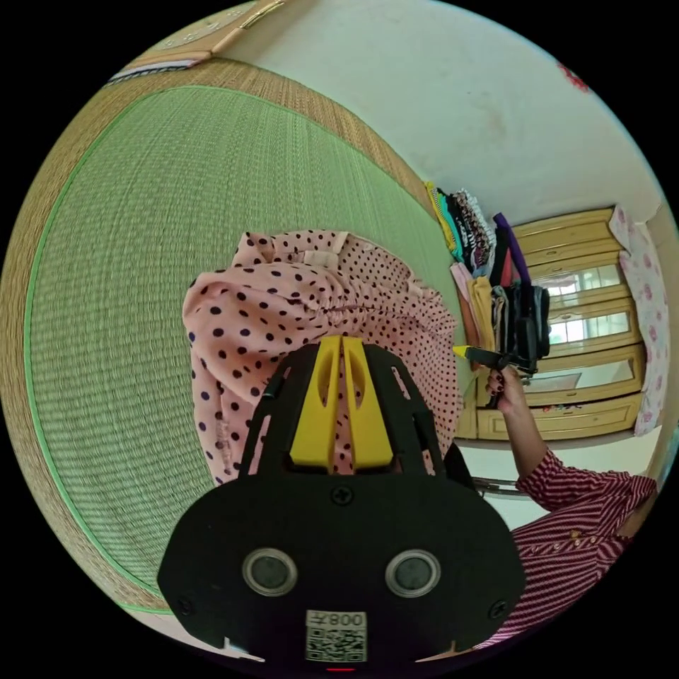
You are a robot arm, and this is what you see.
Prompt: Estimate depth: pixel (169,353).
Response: Around 0.143 m.

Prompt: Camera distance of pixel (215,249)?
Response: I'd estimate 0.178 m.

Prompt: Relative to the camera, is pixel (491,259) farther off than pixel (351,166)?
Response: yes

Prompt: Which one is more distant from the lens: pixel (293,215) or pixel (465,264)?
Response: My answer is pixel (465,264).

